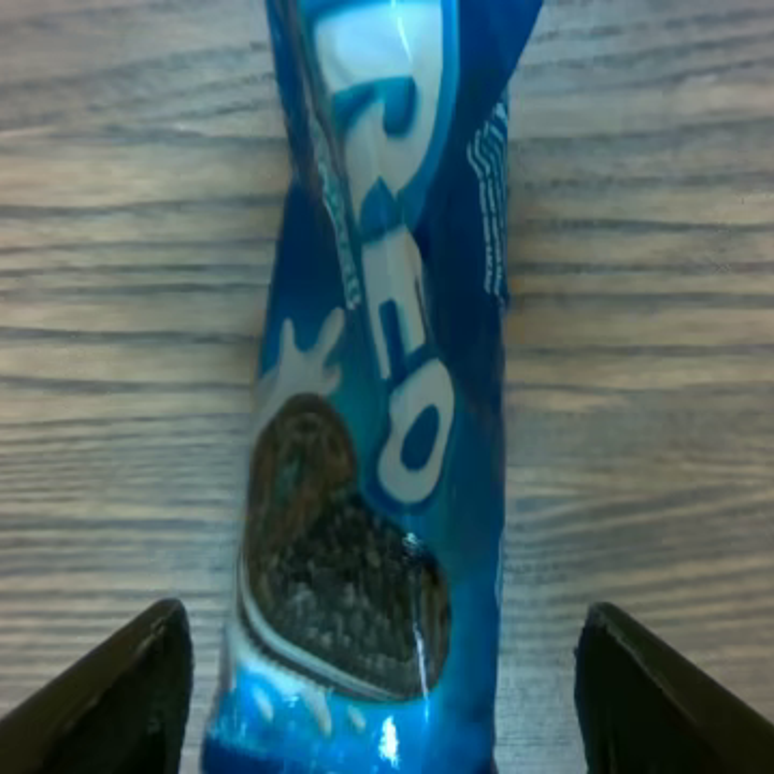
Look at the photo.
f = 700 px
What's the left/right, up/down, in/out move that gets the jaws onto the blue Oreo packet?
2 millimeters left, 13 millimeters up and 12 millimeters back
